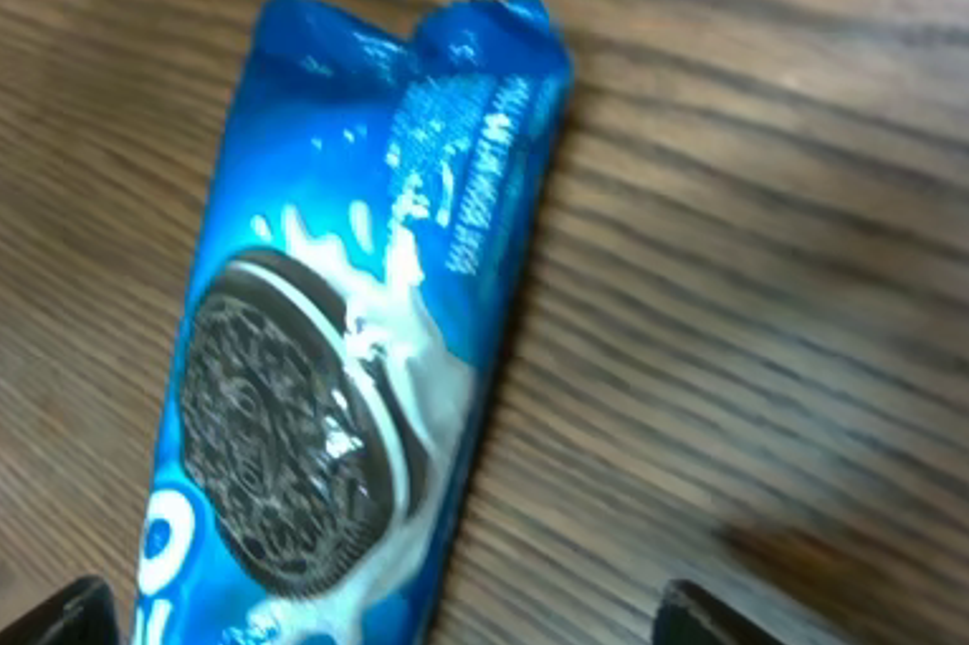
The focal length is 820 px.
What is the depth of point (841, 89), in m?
0.103
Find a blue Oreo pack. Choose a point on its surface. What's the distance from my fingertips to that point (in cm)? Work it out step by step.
Where the fingertips would meet: pixel (378, 623), depth ≈ 9.5 cm
Blue Oreo pack: pixel (390, 132), depth ≈ 11.2 cm
Ahead = object depth − fingertip depth = 11.2 − 9.5 = 1.7 cm
Right of the fingertips ≈ 0.2 cm
Down from the fingertips ≈ -6.1 cm
Total distance = √(ahead² + right² + down²) = √(1.7² + 0.2² + (-6.1)²) = 6.3 cm
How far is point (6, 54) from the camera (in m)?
0.204
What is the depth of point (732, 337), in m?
0.111
